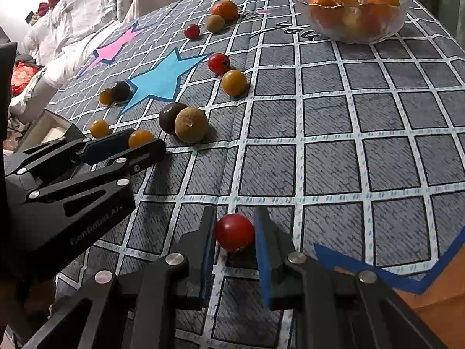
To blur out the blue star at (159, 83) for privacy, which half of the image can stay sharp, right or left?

right

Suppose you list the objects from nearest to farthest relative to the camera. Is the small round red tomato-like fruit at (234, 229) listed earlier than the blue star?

yes

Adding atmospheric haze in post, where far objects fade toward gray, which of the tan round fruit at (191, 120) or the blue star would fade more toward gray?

the blue star

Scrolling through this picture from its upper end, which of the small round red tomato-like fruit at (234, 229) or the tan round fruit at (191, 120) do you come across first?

the tan round fruit

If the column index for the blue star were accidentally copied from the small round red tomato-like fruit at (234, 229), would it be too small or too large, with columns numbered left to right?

too large

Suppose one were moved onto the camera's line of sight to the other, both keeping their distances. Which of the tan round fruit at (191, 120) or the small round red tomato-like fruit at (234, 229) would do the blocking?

the small round red tomato-like fruit

